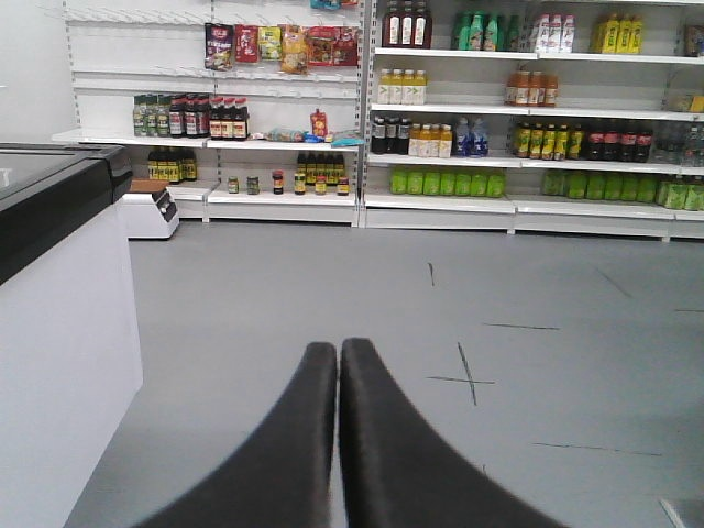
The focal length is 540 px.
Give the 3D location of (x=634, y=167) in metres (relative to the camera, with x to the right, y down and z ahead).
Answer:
(1.690, -0.424, 3.136)

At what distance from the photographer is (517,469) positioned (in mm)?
1409

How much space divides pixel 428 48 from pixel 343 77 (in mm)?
556

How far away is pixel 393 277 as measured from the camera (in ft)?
8.379

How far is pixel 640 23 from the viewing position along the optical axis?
2.944m

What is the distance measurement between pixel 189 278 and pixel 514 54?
6.773 ft

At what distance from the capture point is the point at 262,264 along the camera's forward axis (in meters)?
2.654

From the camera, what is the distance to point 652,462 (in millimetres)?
1446

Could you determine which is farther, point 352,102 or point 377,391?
point 352,102

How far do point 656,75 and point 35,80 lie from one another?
3.802 metres

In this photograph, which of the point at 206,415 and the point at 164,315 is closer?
the point at 206,415

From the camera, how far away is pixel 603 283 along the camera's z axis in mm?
2575

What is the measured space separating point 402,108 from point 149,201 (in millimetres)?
1471

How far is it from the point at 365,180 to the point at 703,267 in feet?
6.304

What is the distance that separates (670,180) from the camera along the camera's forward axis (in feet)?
10.574

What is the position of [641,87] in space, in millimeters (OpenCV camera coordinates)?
(1824, -930, 3300)

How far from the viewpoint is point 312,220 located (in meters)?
3.250

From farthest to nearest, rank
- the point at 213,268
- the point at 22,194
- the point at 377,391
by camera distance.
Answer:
the point at 213,268 → the point at 22,194 → the point at 377,391

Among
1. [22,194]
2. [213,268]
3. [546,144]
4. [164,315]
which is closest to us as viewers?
[22,194]

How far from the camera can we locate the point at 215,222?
323.5cm

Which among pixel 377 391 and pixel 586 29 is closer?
pixel 377 391

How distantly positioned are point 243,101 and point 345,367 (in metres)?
3.379

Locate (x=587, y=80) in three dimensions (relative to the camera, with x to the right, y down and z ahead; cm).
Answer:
(149.9, -96.9, 329.5)
